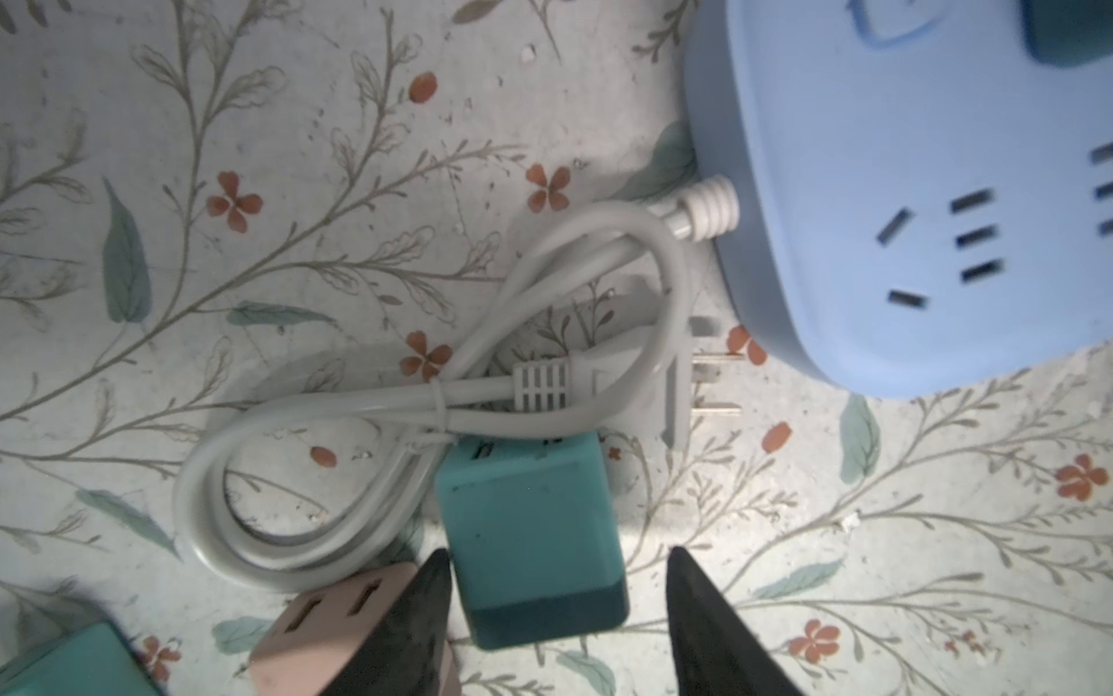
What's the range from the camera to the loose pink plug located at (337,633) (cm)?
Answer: 9.8 cm
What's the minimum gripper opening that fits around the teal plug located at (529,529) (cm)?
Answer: 3.9 cm
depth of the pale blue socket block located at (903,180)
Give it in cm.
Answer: 7.2 cm
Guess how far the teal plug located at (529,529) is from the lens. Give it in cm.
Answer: 8.9 cm
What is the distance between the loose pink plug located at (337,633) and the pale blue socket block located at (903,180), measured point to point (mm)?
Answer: 155 mm
